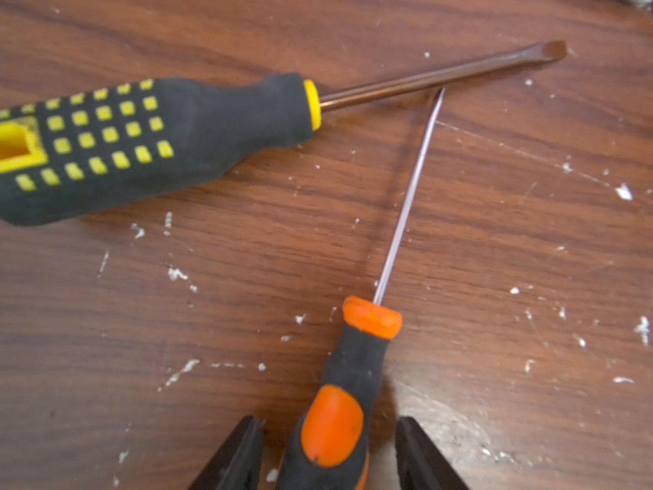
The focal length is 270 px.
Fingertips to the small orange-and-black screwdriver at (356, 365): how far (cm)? 2.7 cm.
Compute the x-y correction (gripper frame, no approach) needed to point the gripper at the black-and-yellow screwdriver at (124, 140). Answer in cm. 5.1 cm left / 8.3 cm up.
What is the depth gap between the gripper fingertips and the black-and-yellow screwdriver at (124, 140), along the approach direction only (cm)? 1.3 cm.
